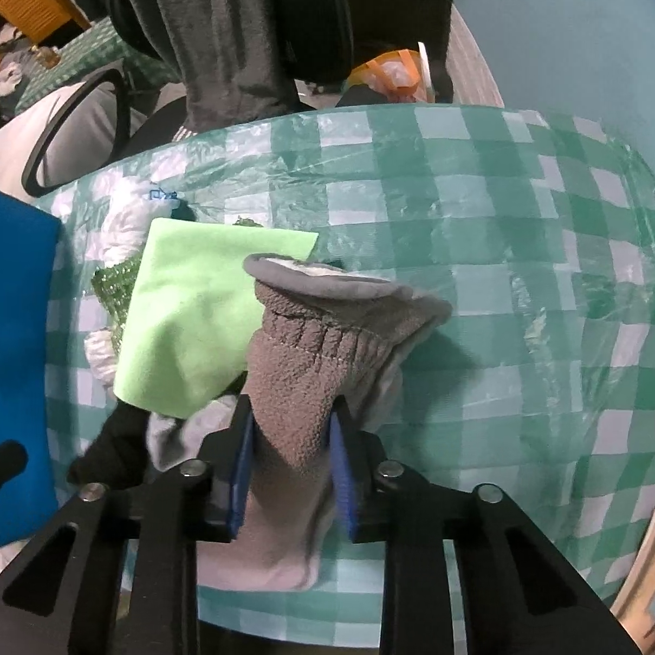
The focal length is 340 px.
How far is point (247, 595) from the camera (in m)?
0.179
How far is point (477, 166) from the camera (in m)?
0.177
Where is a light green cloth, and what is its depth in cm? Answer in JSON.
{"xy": [194, 317], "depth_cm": 15.4}
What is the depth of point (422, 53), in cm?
48.7
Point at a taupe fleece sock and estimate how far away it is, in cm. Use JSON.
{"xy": [335, 331], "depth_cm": 11.4}
